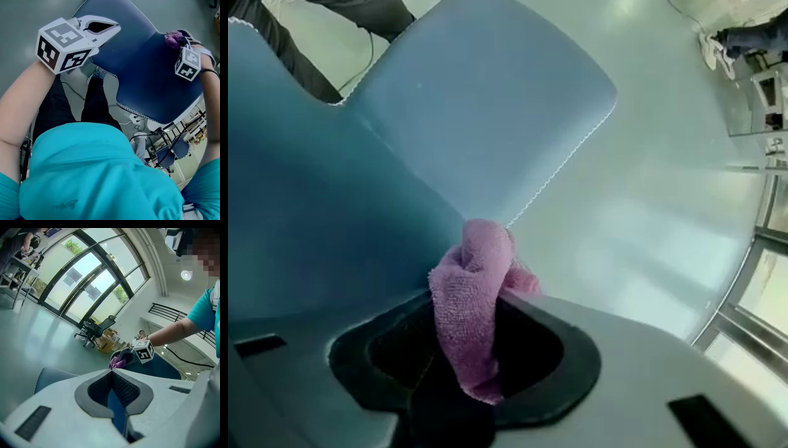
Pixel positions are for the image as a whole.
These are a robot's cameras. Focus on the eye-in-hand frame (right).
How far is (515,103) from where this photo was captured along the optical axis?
0.260 meters

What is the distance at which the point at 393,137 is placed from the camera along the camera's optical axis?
0.242 m

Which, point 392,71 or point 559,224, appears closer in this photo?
point 392,71

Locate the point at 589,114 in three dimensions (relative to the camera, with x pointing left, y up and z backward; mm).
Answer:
(-143, 177, -283)

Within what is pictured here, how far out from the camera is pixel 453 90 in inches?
9.41

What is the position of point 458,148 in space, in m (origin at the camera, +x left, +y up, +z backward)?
(0.074, 0.116, -0.265)

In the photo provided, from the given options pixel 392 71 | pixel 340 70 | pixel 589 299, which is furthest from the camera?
pixel 589 299

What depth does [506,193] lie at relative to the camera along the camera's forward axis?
0.969 feet

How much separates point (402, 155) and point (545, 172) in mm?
232

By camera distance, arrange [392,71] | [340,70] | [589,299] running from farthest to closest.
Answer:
[589,299] → [340,70] → [392,71]

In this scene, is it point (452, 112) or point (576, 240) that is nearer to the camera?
point (452, 112)

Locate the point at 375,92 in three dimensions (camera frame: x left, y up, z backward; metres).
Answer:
(0.215, 0.218, -0.215)

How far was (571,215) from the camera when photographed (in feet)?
2.738

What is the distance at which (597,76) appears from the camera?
10.54 inches

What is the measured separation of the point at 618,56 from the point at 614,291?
118.2cm

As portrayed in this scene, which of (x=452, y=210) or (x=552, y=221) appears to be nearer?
(x=452, y=210)

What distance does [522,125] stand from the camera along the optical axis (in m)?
0.271

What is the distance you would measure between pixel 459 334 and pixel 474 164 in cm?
24.2

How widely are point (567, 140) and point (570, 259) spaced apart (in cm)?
71.1

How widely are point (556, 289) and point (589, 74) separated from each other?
2.917 ft

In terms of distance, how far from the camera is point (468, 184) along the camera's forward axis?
0.281 m

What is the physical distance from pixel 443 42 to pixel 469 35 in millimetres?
46

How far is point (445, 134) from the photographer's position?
10.07 inches
